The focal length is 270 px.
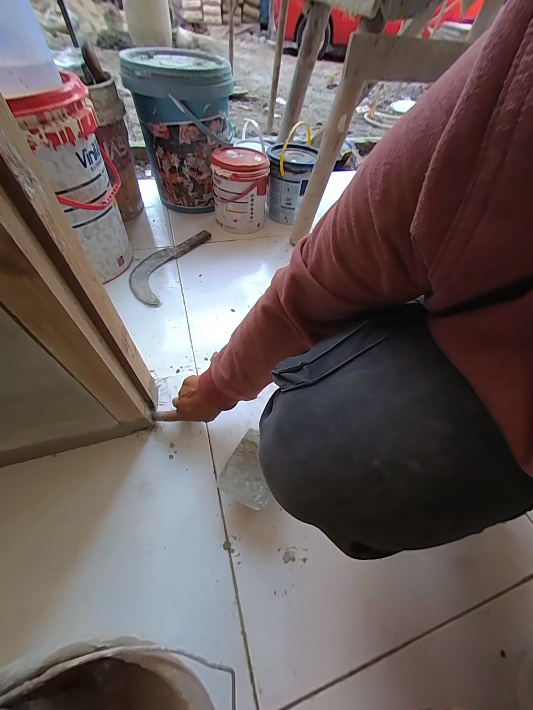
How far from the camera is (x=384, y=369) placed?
0.18 metres

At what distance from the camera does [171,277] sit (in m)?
0.76

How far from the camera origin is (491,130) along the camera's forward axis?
10.9 cm

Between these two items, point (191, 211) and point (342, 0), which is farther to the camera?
point (191, 211)

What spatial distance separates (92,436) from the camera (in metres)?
0.46

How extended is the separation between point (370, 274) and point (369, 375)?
0.08 metres

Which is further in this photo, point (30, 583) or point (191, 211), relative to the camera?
point (191, 211)

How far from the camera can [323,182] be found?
77.7 centimetres

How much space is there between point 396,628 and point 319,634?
10.9cm

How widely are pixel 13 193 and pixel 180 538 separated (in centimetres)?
45.5

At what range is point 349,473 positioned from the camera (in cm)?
15.9

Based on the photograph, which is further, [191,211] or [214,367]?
[191,211]

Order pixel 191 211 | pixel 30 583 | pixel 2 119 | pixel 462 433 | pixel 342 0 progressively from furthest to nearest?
1. pixel 191 211
2. pixel 342 0
3. pixel 30 583
4. pixel 2 119
5. pixel 462 433

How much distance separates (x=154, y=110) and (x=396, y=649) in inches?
48.05

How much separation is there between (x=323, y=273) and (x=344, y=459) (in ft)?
0.53

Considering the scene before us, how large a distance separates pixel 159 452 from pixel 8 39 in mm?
815

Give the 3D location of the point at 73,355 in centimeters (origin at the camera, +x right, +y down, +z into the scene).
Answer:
(-21.4, 0.0, 29.7)

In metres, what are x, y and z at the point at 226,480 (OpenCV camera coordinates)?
(-0.062, 0.192, 0.410)

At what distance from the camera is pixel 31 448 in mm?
430

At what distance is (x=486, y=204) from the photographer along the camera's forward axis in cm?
11.7

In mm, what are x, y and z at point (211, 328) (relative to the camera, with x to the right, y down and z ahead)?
(-138, -67, 669)

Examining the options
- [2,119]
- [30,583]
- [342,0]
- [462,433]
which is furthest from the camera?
[342,0]

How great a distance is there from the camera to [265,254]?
0.87 meters
